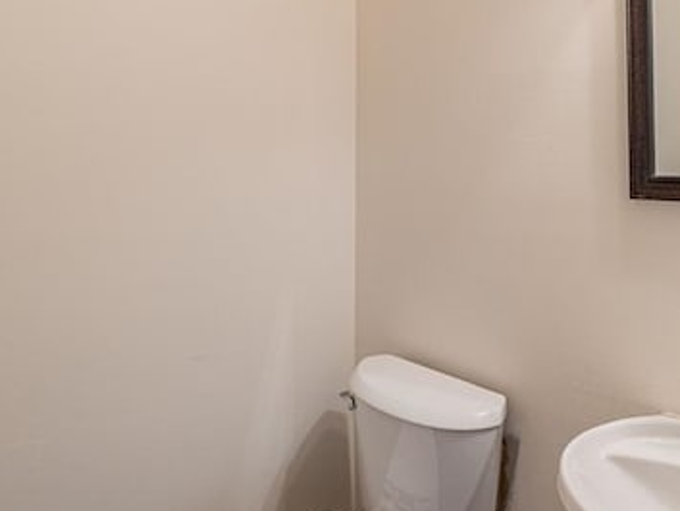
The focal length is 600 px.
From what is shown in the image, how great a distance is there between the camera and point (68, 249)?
1.34 m

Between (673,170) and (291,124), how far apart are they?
97 cm

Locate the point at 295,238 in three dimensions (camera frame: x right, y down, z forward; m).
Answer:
(-0.12, -0.05, 1.67)

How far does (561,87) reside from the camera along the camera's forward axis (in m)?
1.20

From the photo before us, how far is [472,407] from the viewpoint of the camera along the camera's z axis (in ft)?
4.32

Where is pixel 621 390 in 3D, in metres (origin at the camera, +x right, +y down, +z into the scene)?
(0.56, 0.27, 1.16)

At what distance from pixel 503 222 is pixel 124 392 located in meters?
0.95

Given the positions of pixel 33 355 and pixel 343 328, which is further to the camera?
pixel 343 328

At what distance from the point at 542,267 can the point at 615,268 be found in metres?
0.17

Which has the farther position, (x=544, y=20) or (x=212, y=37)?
(x=212, y=37)

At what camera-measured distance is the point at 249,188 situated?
1567mm

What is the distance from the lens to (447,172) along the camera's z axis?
4.81 ft

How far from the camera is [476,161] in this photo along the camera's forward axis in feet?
4.57

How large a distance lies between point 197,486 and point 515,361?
0.84 m

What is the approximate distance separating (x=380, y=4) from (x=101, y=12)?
718 millimetres

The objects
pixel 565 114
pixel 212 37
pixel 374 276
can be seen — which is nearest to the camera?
pixel 565 114

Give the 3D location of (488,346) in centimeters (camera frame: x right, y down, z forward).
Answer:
(36, 21, 142)

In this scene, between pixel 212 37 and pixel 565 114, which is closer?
pixel 565 114

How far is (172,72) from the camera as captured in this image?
4.65 ft

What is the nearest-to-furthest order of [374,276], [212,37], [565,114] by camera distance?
[565,114] < [212,37] < [374,276]

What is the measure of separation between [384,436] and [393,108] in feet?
2.75

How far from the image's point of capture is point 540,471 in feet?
4.39

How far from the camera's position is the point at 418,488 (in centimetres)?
136
